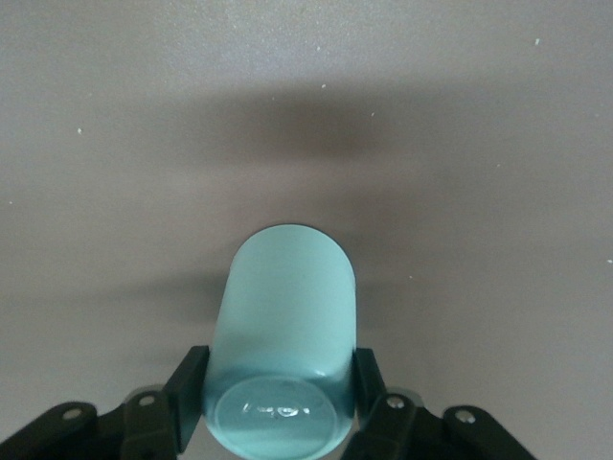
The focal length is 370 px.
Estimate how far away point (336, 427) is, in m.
0.132
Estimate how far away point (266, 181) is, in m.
0.180
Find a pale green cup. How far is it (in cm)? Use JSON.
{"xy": [278, 400], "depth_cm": 12.7}
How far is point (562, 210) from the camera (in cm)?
18.1
